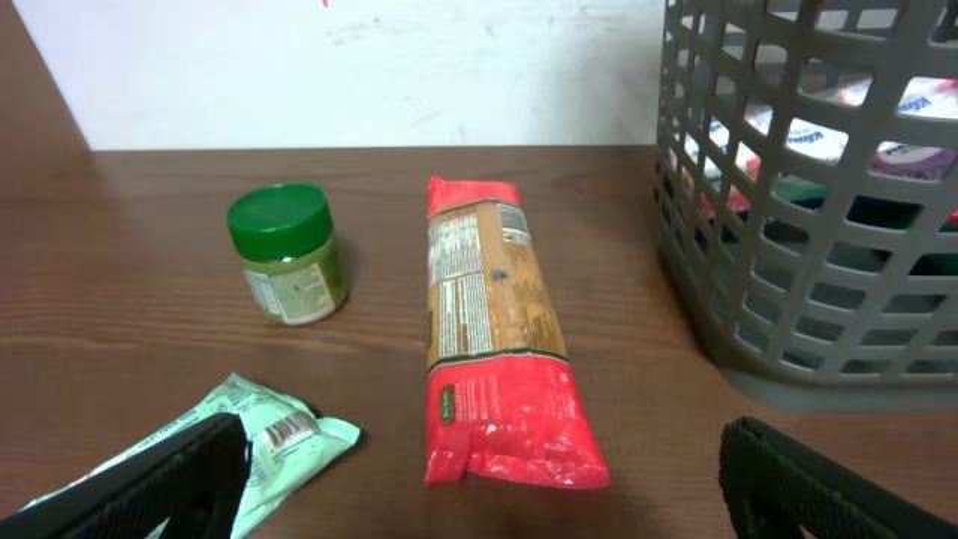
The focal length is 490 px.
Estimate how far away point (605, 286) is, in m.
0.38
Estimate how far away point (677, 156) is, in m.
0.33
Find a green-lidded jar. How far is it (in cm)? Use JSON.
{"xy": [277, 219], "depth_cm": 31.6}
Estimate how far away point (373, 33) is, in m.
0.54
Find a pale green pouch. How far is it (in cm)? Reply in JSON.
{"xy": [297, 440], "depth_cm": 24.0}
